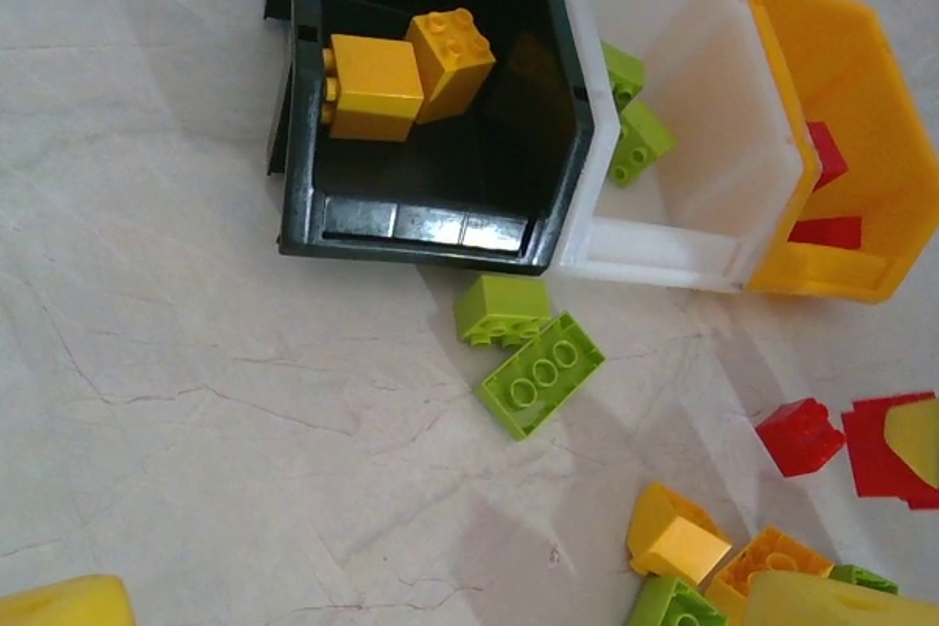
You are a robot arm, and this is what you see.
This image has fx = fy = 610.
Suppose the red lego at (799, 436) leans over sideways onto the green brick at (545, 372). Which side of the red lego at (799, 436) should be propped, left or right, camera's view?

Left

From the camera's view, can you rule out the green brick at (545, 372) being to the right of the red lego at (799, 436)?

Yes

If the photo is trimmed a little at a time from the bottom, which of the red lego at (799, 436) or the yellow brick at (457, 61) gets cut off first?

The red lego

